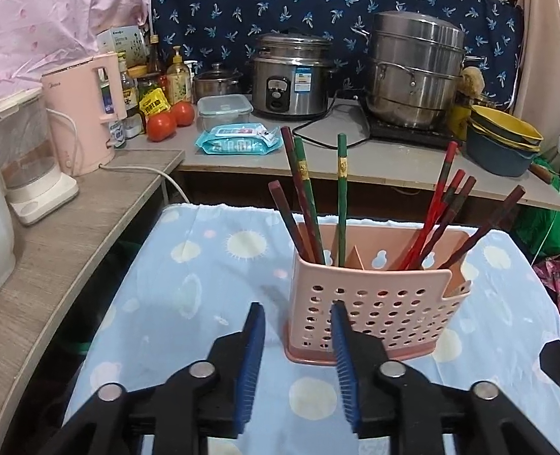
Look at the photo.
Depth reading at the point at (x=38, y=221) (m)?
It's 0.442 m away.
Compute the depth of the point at (x=156, y=104) in camera coordinates. (in m)
The depth is 0.880 m.
I want to know how far the point at (x=215, y=19) is from the camera. (in m)
That's 0.965 m.
From where this photo was taken, how far away is the point at (x=362, y=326) (m)?
Roughly 0.279 m.
